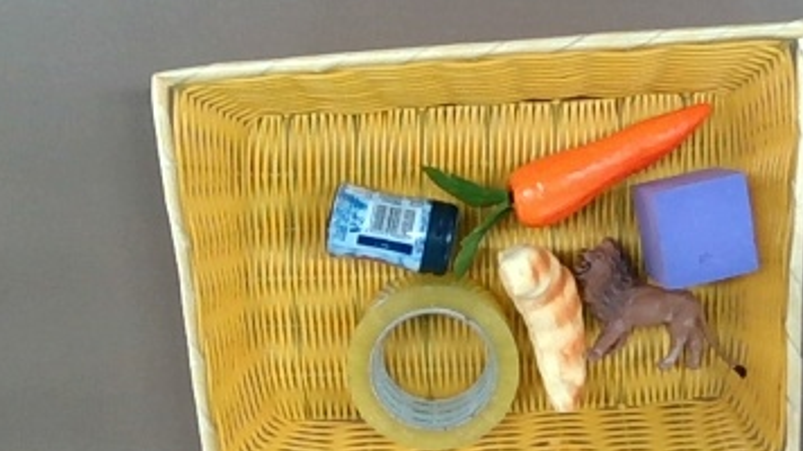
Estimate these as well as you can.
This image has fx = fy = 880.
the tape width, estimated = 4.3in
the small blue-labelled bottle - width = 1.7in
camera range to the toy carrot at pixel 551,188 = 21.6in
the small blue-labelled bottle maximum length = 3.1in
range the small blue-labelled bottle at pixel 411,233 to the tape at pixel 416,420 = 5.0in
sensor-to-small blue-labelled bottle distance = 21.4in
